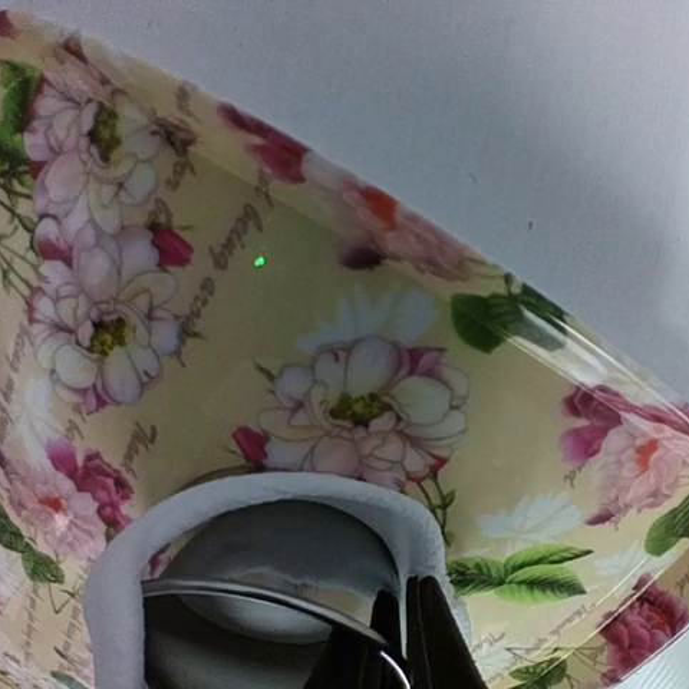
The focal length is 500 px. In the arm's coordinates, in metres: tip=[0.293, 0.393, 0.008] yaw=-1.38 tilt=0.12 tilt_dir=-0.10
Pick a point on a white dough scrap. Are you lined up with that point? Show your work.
White dough scrap: at (238, 504)
Spot straight below the gripper: (409, 554)
Offset right in the picture ≈ -0.034 m
Offset up in the picture ≈ 0.020 m
Picture right, in the arm's axes = (cos(yaw), sin(yaw)) = (cos(-1.38), sin(-1.38)) = (0.190, -0.982)
Picture up, in the arm's axes = (-sin(yaw), cos(yaw)) = (0.982, 0.190)
Move = offset right × picture right + offset up × picture up = -0.034 × (0.190, -0.982) + 0.020 × (0.982, 0.190) = (0.013, 0.037) m
New position = tip + move = (0.293, 0.393) + (0.013, 0.037) = (0.306, 0.430) m
Length of the move = √(0.013² + 0.037²) = 0.039 m
Lined up (within 0.02 m)? 0.039 ≥ 0.02, so no
